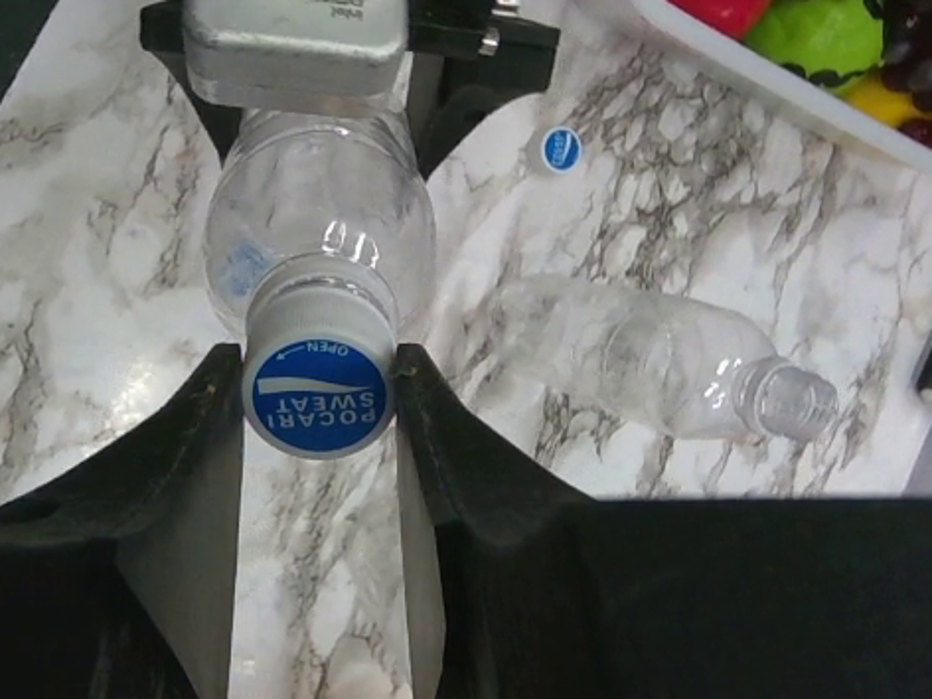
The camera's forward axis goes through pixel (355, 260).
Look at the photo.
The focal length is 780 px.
Where would the bottle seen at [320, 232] be in the camera's coordinate system (x right, y down, z forward)? Give x, y, z in m.
(-0.008, -0.007, 0.179)
